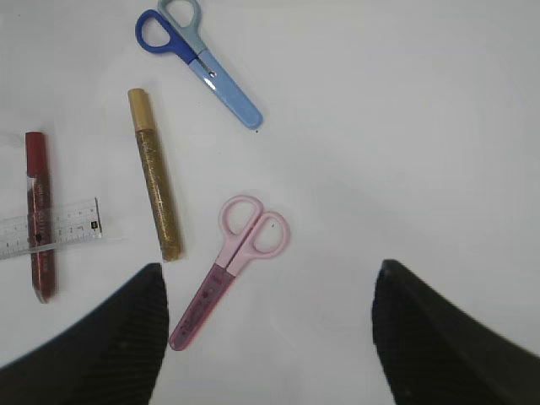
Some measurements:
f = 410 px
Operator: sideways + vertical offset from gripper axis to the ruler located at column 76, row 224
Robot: 0.134 meters left, then 0.075 meters down.
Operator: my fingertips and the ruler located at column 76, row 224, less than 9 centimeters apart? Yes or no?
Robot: No.
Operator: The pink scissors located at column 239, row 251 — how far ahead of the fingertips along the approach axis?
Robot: 0.152 meters.
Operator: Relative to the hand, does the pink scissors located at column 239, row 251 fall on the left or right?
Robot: Left.
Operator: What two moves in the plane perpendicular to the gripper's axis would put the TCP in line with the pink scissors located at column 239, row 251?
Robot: 0.018 meters left, then 0.092 meters down.
